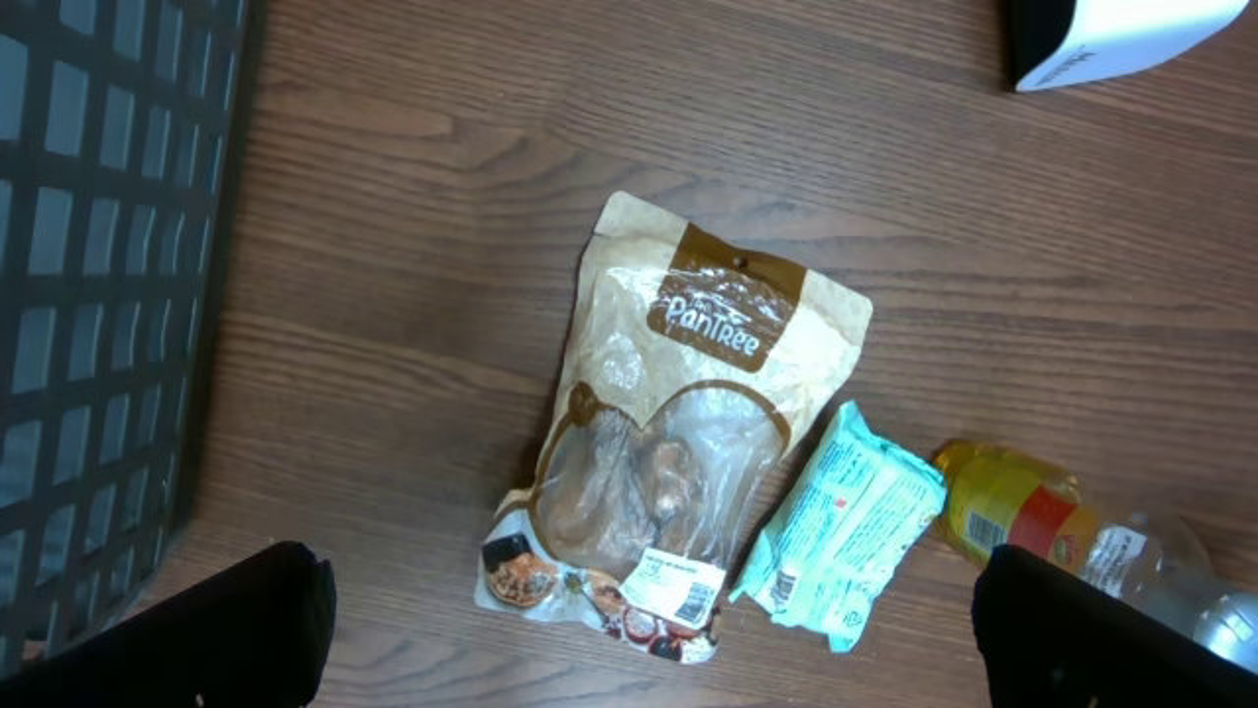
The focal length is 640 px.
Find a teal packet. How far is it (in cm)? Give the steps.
Location: (861, 504)
Edge pixels: (784, 625), (898, 447)
Apparent size = √((898 − 784)² + (625 − 447)²) = 211 px
True size ≈ 11.5 cm
Depth = focal length × true size / apparent size = 640 × 11.5 / 211 = 34.9 cm
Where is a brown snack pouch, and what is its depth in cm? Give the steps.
Location: (718, 333)
Edge pixels: (589, 625), (743, 250)
Apparent size = √((743 − 589)² + (625 − 250)²) = 405 px
True size ≈ 21.3 cm
Depth = focal length × true size / apparent size = 640 × 21.3 / 405 = 33.7 cm
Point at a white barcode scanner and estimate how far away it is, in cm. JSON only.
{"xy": [1082, 40], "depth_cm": 29.3}
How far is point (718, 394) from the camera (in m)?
0.337
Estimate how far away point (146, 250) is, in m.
0.237
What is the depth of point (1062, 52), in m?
0.301
